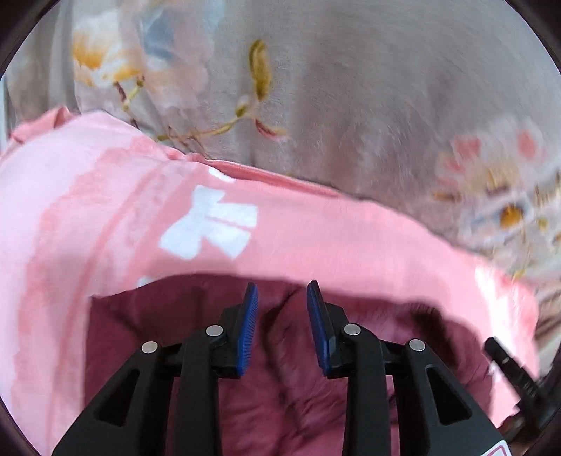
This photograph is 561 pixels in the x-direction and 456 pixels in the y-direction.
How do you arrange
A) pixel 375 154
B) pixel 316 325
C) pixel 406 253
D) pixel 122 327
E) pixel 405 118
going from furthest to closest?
1. pixel 406 253
2. pixel 375 154
3. pixel 405 118
4. pixel 122 327
5. pixel 316 325

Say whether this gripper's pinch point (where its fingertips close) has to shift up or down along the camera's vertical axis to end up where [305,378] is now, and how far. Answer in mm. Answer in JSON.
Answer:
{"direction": "down", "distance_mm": 81}

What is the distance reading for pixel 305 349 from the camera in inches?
6.31

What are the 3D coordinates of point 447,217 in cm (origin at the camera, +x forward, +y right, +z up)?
(29.2, 28.3, 2.9)

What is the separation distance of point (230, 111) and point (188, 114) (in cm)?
6.5

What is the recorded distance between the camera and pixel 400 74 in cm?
13.4

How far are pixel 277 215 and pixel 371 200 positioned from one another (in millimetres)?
151

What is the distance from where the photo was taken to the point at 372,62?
0.134 metres

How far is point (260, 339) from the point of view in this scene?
165 millimetres

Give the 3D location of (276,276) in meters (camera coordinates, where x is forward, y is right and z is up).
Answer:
(0.220, -0.006, -0.043)

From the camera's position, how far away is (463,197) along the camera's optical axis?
236 mm

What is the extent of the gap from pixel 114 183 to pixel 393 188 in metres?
0.356

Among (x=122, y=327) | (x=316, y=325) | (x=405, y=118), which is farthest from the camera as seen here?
(x=405, y=118)

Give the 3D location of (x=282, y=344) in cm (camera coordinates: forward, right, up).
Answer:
(15.3, 0.1, -8.5)

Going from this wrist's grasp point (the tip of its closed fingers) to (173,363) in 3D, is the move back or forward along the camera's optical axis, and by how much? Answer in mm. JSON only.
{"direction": "back", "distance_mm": 69}

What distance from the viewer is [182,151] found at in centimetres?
29.8

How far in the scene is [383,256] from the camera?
258mm

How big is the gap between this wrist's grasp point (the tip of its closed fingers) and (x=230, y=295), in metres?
0.063

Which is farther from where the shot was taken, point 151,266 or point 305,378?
point 151,266

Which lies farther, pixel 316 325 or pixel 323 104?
pixel 323 104

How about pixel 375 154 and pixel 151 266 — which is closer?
pixel 151 266

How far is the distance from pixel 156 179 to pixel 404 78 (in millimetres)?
292

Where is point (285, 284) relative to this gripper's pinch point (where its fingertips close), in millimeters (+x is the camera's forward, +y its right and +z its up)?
(70, 4, -12)

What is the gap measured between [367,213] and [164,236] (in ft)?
0.873

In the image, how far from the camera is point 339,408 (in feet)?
0.452

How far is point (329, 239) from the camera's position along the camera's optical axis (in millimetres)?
259

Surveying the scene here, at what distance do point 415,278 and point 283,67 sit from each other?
300 millimetres
